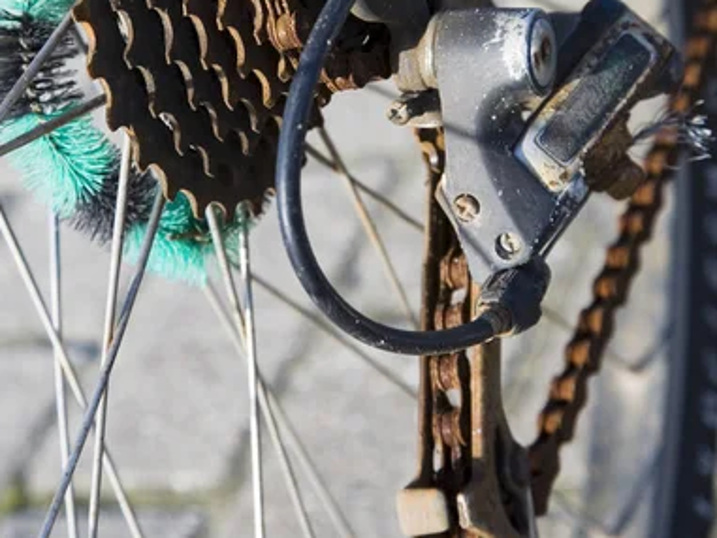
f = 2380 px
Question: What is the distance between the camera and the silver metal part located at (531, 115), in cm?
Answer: Roughly 49.9 cm.

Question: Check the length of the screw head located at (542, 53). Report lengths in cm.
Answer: Roughly 1.5 cm.

